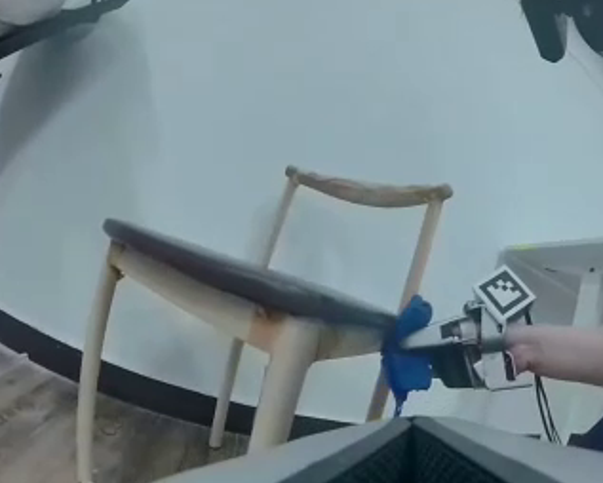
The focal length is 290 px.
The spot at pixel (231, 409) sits 67.9 cm from the camera.
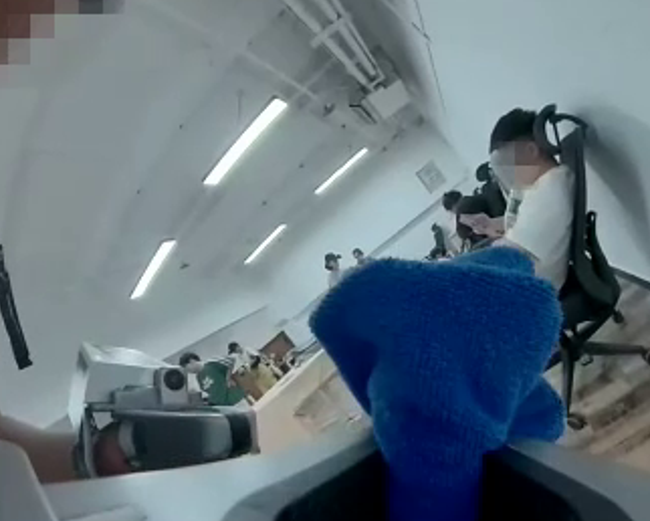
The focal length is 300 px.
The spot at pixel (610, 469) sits 4.3 cm from the camera.
